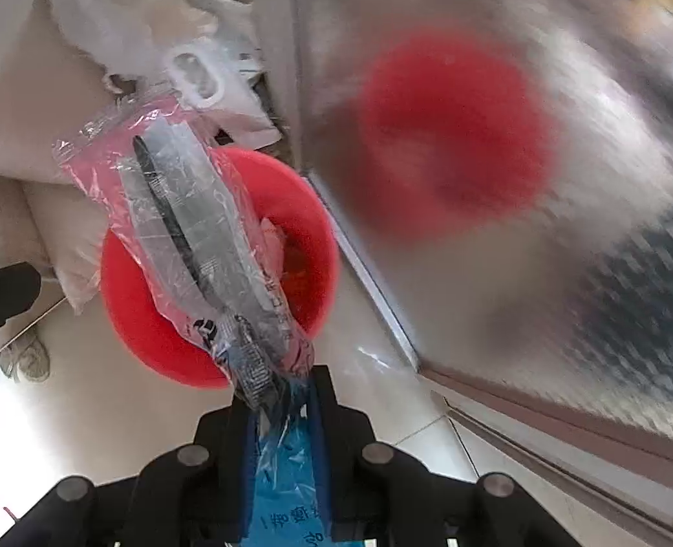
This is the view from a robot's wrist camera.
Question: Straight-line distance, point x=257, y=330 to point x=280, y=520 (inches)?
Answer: Estimated: 2.3 inches.

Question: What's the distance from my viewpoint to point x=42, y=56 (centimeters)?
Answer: Estimated at 22.1 centimeters.

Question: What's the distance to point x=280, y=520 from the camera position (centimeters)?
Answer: Maybe 10.0 centimeters.

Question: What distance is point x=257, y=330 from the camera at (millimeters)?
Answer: Depth: 107 millimeters.

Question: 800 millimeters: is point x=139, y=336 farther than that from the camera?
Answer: no

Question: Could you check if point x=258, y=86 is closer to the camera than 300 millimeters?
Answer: no

